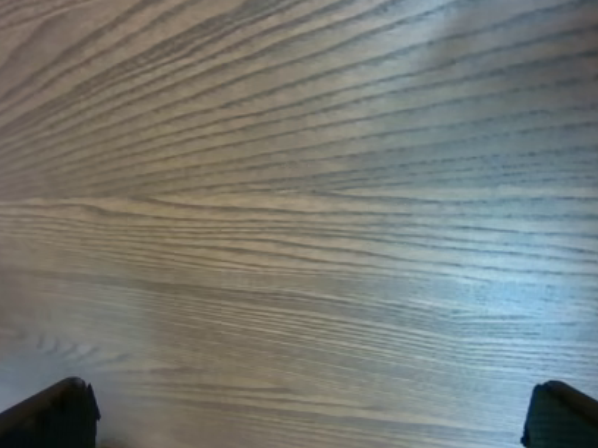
Operator: Give me the range from the camera to the point at 192,100. No need to be exact.
Robot: 269 mm
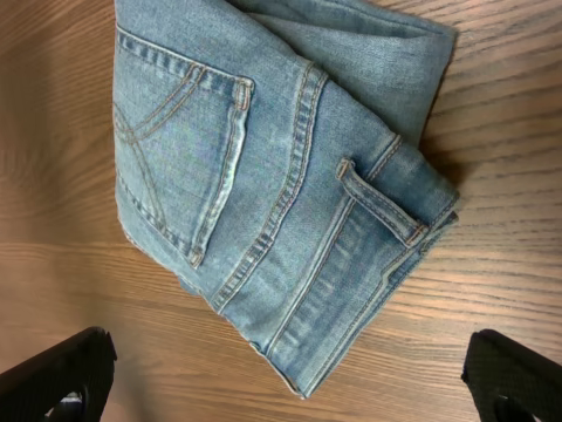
Operator: Give me the range from the camera to the point at 2,328. No need to be exact.
Robot: 736 mm
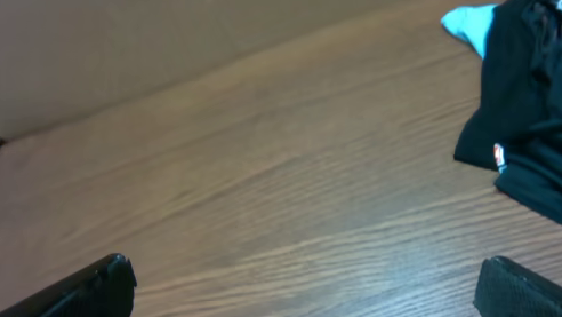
Operator: Give me the range from the camera to the point at 450,277. No need to be exact.
Robot: 340 mm
